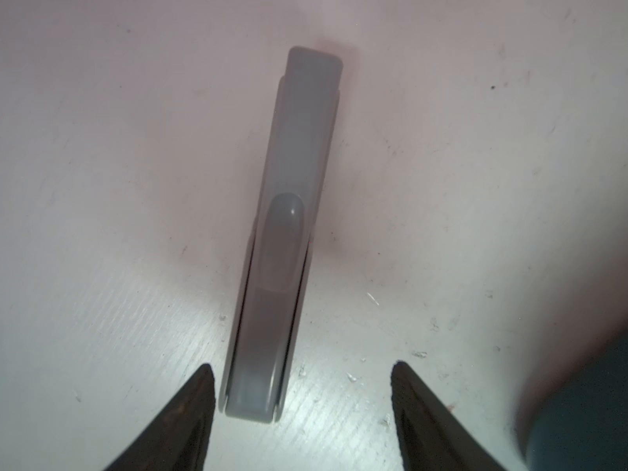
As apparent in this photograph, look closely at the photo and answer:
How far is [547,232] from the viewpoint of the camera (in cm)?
14.7

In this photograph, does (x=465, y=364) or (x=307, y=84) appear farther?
(x=465, y=364)

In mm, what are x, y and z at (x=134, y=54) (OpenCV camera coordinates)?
(-85, -80, 118)

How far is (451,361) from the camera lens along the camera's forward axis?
5.79 inches

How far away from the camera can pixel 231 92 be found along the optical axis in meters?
0.124

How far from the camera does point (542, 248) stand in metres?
0.148

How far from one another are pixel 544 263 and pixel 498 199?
42 mm

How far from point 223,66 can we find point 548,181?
0.174m

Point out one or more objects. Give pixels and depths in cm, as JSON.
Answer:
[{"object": "scuffed table", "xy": [492, 184], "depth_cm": 14.2}]

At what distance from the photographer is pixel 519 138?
0.465 ft

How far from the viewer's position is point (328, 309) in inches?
5.42

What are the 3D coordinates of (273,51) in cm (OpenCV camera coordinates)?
(-2.0, -8.3, 12.5)

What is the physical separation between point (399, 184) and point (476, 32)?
8.0 centimetres

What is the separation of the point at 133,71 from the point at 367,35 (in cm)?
11.4

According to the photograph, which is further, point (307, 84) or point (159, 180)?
point (159, 180)

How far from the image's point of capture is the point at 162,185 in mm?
123

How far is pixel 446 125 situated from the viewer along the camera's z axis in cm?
13.7

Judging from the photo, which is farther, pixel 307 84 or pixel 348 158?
pixel 348 158
